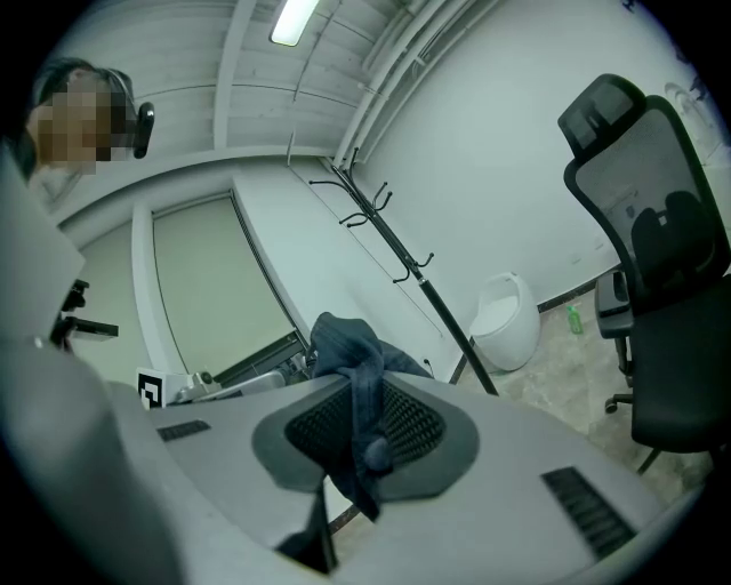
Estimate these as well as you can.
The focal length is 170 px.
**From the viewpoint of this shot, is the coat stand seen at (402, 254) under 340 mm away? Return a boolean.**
false

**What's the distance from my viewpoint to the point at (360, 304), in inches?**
49.1 in

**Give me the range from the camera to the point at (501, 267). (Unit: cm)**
144.2 cm

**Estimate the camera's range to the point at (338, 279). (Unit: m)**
1.249 m

